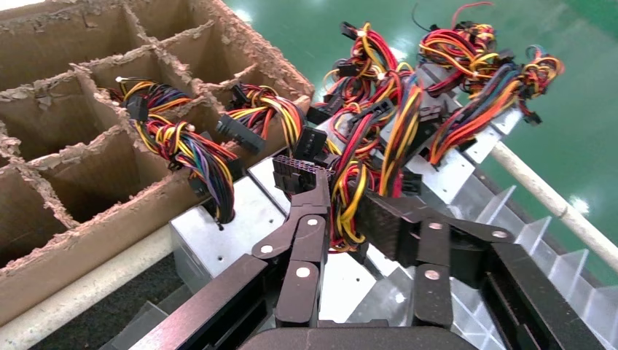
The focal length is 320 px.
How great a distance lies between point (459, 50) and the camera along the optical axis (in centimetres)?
41.3

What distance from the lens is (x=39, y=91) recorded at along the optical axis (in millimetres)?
326

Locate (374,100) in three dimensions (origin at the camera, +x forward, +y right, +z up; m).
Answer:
(0.302, 0.060, 0.074)

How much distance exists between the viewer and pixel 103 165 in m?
0.34

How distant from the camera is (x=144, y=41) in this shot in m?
0.40

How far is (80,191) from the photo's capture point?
1.125ft

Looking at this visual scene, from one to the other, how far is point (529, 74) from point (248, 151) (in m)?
0.39

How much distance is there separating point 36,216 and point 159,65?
0.22 m

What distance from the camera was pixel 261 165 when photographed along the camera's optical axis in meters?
0.31

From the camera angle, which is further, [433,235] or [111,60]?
[111,60]

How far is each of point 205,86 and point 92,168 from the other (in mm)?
152

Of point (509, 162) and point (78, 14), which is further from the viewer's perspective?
point (509, 162)

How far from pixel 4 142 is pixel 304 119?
0.28 m

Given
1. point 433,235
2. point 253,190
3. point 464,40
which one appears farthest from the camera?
point 464,40

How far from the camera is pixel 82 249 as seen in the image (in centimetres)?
26.4

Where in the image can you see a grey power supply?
(349,284)

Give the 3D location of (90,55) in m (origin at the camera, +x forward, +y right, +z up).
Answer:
(0.417, -0.292, 0.164)

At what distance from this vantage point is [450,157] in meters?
0.39
